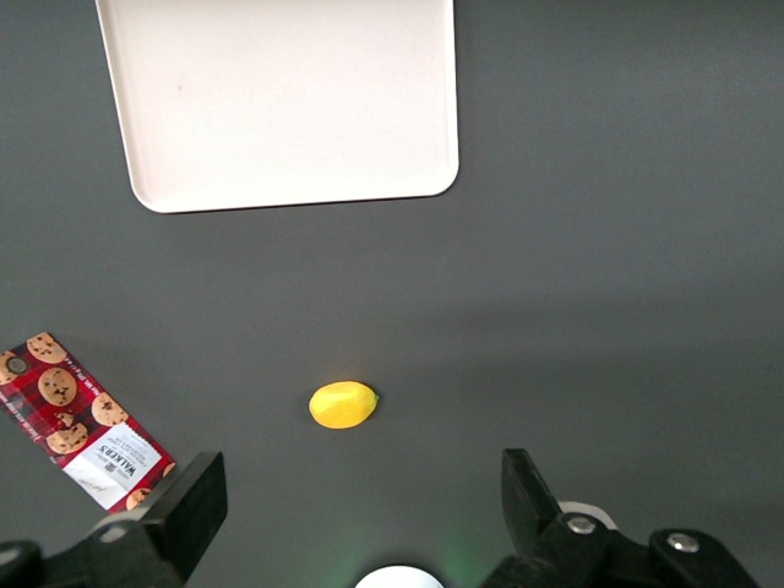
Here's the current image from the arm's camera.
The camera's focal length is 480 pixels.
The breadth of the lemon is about 2.2 inches.
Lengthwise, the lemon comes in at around 3.3 inches.
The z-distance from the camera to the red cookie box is 22.6 inches.
